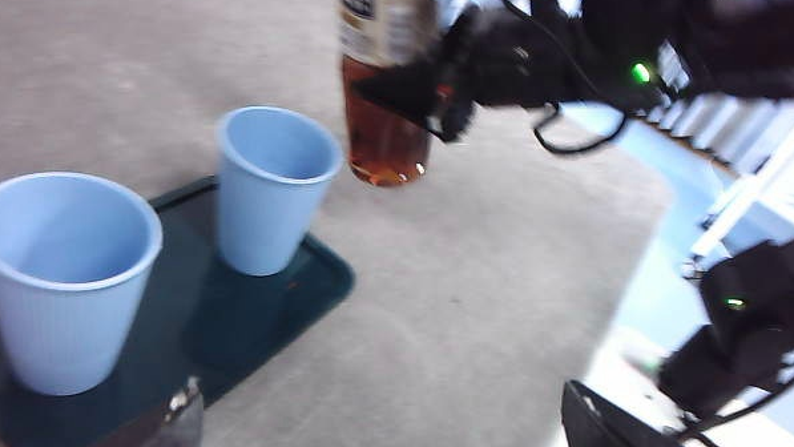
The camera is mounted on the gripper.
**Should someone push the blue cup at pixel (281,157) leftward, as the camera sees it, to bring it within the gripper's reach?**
No.

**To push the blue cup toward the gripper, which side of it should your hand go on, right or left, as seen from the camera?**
Left.

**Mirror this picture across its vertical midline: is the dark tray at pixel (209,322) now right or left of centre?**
Right.

